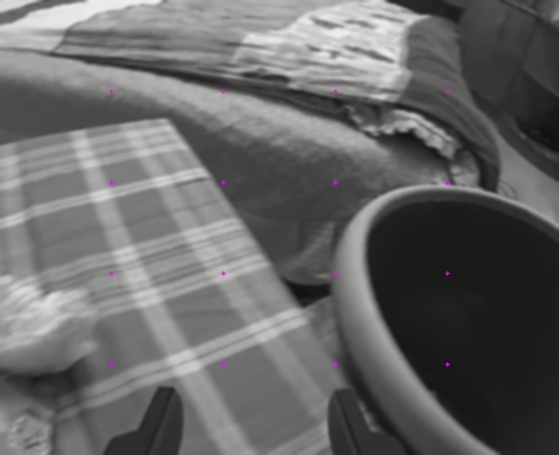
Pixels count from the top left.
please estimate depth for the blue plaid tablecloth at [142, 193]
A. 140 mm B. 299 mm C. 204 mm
B

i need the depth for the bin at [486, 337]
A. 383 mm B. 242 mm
A

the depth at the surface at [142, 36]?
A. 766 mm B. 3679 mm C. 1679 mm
A

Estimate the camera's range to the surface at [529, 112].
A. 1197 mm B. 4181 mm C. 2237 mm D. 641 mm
C

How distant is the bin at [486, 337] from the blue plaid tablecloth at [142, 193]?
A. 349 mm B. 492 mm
A

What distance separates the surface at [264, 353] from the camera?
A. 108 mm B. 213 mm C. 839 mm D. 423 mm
B

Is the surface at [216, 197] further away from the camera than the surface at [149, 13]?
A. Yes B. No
B

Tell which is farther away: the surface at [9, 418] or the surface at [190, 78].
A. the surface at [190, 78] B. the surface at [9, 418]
A

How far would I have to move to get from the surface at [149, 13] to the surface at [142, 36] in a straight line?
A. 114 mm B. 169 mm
B

